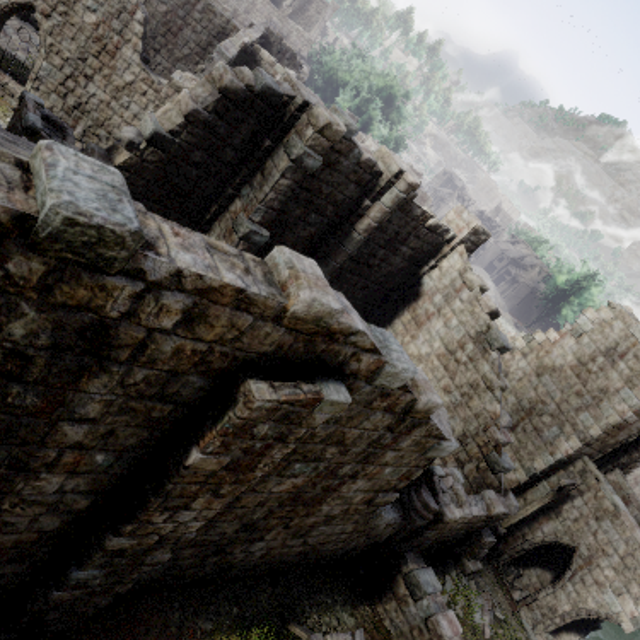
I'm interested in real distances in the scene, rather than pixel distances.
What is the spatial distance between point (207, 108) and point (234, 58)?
675 inches

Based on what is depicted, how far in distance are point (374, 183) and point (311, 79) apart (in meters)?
71.7

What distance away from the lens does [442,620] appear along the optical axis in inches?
522

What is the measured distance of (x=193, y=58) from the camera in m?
30.2

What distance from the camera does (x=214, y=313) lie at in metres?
4.88

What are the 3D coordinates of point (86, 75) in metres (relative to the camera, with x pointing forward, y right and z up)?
(21.59, -8.95, 9.20)

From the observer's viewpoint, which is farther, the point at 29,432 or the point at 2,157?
the point at 29,432

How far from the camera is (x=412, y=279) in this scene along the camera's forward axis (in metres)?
22.0

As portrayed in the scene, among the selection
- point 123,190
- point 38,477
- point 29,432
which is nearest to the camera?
point 123,190

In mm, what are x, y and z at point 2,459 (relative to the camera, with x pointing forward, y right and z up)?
(5235, -3159, -1406)

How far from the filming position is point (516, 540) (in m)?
22.3

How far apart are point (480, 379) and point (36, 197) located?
17682 millimetres

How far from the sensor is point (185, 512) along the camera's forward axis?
692cm

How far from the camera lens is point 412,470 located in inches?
418

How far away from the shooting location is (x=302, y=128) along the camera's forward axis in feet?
47.5

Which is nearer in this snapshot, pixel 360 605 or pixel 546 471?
pixel 360 605

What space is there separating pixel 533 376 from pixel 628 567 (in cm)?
792

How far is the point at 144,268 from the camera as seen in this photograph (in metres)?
4.19

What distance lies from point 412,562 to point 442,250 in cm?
1188

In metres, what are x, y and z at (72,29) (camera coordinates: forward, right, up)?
(20.88, -9.09, 10.52)

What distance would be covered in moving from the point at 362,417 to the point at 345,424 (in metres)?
0.27

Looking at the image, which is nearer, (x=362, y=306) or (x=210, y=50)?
(x=362, y=306)

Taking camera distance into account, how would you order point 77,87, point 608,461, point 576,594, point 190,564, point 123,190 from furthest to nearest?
point 608,461
point 77,87
point 576,594
point 190,564
point 123,190
